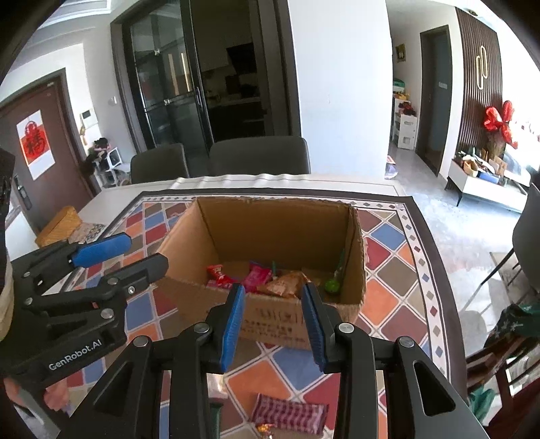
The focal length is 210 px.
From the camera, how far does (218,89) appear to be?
2.84 metres

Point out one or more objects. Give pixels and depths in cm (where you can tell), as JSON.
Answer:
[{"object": "open cardboard box", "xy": [277, 317], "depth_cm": 18.5}, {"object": "checked maroon packet", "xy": [290, 414]}, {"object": "green sweet", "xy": [332, 285], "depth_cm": 29.9}, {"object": "yellow box", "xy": [59, 224]}, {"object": "red packet", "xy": [219, 272], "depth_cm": 33.3}]

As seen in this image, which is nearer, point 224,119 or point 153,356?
point 153,356

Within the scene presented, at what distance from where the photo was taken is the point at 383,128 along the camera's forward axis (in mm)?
1079

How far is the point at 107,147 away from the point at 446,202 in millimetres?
3567

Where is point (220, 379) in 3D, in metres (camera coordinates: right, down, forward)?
(-0.069, 0.192, 0.218)

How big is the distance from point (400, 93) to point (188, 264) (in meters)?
4.05

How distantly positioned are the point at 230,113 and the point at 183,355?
3562mm

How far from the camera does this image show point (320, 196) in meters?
0.54

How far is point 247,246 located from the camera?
1.129ft

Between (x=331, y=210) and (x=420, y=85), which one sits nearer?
(x=331, y=210)

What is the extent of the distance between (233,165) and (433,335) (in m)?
0.74

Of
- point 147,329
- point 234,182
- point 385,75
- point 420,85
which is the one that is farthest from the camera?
point 420,85

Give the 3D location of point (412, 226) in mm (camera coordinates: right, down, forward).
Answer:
(332, -15, 417)

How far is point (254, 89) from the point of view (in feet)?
9.09

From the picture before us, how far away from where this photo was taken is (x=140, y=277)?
0.360 feet

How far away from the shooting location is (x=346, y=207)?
0.827 ft

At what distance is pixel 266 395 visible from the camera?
21.0 centimetres
